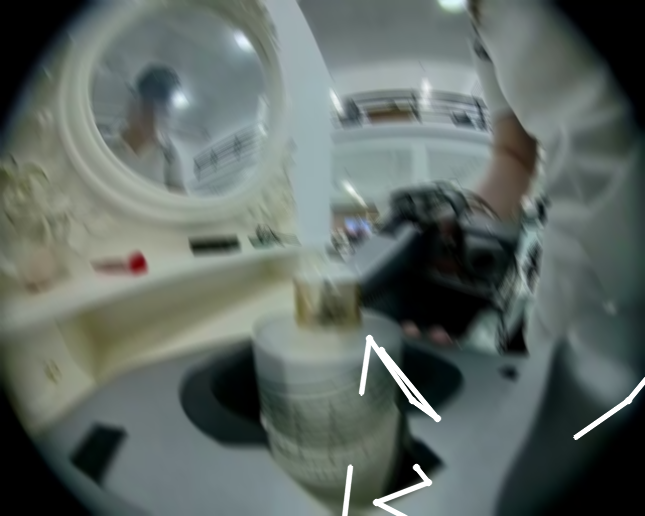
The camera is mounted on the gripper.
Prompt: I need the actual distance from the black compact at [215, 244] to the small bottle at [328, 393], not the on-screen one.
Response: around 23.1 centimeters

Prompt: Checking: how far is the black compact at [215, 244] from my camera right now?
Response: around 19.8 centimeters

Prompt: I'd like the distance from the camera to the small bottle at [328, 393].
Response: around 5.6 centimeters

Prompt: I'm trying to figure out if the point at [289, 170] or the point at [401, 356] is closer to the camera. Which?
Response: the point at [401, 356]

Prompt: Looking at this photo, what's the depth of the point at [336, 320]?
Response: around 7.8 centimeters

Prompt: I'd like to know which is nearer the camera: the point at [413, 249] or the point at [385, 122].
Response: the point at [413, 249]

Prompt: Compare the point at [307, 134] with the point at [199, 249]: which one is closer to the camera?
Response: the point at [199, 249]

